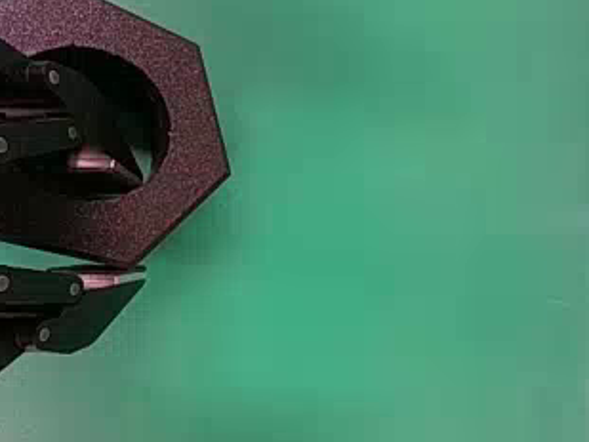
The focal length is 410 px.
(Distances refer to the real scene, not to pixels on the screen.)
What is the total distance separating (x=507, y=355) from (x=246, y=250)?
233mm

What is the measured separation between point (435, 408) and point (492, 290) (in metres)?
0.10

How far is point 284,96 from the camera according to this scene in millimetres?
295

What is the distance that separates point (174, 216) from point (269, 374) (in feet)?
0.50

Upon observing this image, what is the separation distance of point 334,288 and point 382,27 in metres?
0.21

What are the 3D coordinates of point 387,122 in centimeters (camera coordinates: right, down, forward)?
(7.2, -7.6, 31.6)

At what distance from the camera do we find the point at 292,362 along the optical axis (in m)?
0.28

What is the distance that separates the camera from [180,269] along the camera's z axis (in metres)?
0.27

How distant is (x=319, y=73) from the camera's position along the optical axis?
0.30 m

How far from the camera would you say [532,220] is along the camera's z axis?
348 millimetres

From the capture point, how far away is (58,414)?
0.25 metres

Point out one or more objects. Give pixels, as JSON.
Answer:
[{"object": "nut", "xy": [193, 134]}]

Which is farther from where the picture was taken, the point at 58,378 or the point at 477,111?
the point at 477,111

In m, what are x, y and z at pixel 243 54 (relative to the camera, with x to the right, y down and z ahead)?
(-0.036, -0.117, 0.289)

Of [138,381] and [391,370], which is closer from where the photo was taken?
[138,381]

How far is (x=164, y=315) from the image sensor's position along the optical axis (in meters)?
0.27

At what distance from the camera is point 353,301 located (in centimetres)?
29.8
